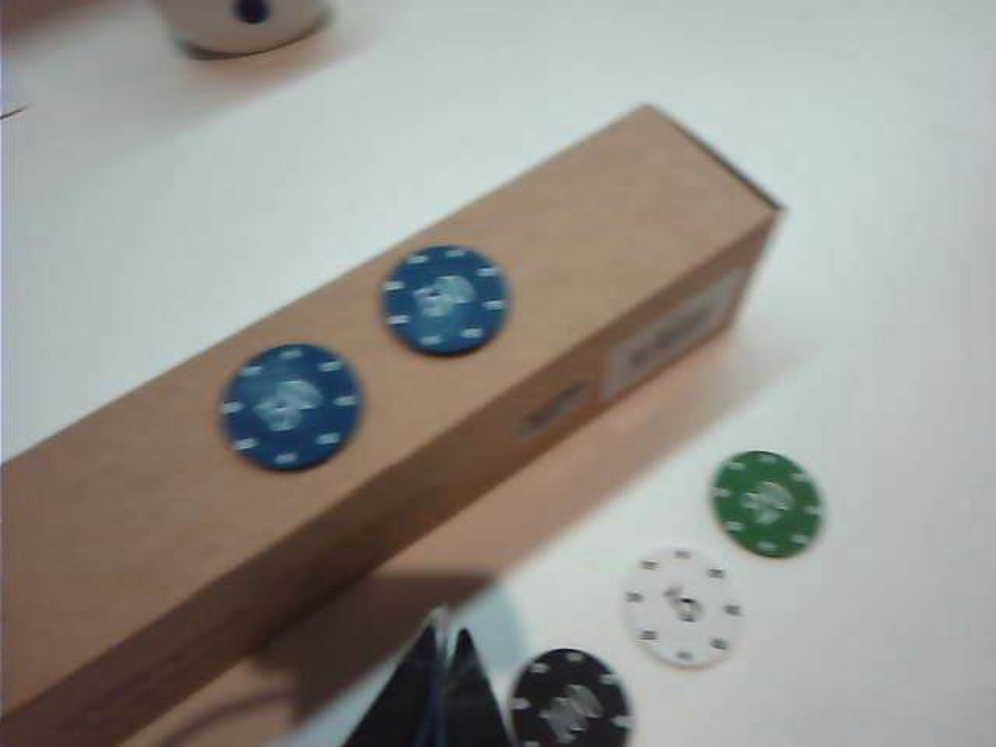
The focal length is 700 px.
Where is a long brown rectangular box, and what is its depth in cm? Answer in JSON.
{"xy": [609, 204], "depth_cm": 23.3}
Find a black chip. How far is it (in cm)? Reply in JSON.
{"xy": [573, 696], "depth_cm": 22.7}
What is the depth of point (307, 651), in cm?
23.4
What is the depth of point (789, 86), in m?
0.350
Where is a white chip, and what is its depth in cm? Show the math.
Pixel: (680, 604)
Opposite edges: (682, 550), (682, 668)
Size in the image = 668 - 550 = 118 px
Physical size ~ 3.8 cm
Distance from the camera = focal length * physical size / size in the image = 700 * 3.8 / 118 = 22.5 cm
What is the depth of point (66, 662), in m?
0.171
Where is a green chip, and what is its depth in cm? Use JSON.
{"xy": [766, 500], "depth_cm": 25.5}
